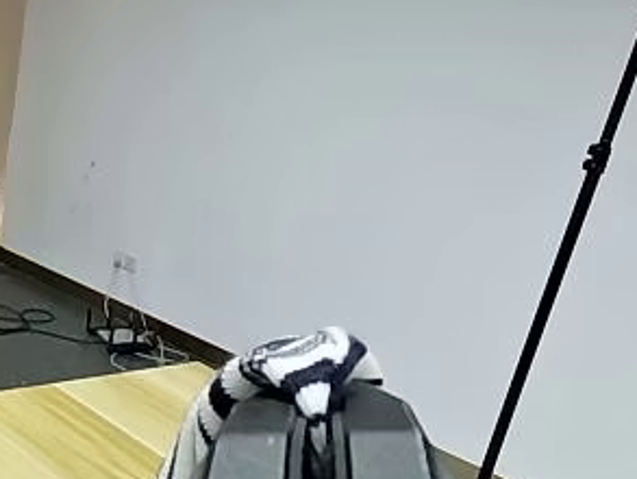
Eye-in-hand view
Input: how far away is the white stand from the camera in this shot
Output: Can't see any white stand.
